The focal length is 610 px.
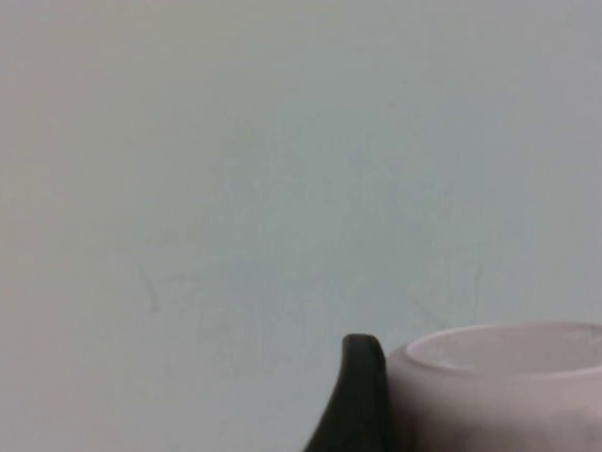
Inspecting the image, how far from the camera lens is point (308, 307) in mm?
466

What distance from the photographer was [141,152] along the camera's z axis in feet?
1.374

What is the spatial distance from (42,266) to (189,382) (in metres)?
0.135

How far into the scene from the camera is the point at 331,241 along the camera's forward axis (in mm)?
460

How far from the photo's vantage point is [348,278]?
18.42 inches

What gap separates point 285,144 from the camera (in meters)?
0.437

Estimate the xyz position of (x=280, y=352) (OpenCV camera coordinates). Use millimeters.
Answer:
(-16, 97, 468)

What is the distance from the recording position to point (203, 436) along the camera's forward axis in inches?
18.49

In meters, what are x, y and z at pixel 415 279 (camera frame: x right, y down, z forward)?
(0.090, 0.042, 0.479)

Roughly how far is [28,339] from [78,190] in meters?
0.106

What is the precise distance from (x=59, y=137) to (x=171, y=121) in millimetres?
71

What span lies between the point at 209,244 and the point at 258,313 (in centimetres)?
6.5

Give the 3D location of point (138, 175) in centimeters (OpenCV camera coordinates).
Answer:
(-11.1, -3.5, 42.3)

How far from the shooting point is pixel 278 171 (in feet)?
1.445

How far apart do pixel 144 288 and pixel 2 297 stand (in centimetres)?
9.0

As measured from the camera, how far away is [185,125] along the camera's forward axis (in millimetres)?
422

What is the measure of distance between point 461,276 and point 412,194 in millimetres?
81

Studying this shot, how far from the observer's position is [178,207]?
43.4 cm
